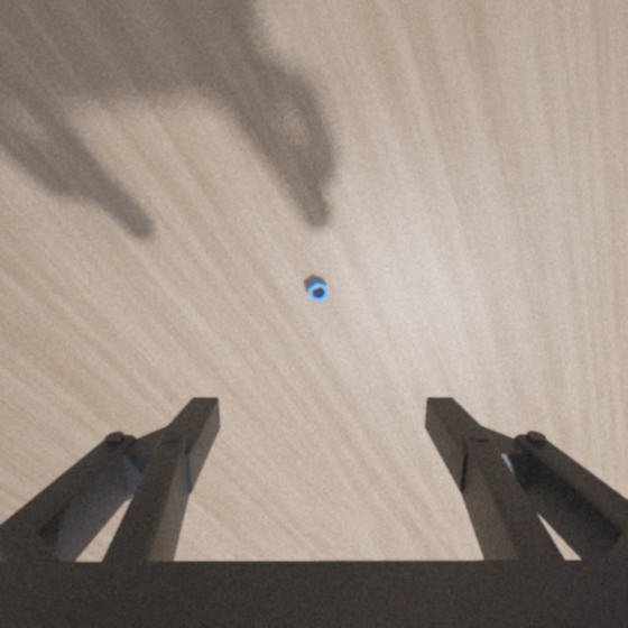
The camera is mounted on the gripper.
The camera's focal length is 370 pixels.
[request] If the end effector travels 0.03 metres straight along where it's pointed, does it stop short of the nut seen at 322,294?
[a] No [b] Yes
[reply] b
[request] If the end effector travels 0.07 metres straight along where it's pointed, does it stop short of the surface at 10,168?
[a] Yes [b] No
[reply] b
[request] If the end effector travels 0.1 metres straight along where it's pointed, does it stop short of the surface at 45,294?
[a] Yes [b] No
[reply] b
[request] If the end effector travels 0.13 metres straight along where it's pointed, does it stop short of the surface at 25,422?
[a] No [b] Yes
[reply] a
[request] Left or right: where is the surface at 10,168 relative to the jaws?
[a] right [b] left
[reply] b
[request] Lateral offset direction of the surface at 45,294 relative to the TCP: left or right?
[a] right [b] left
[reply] b
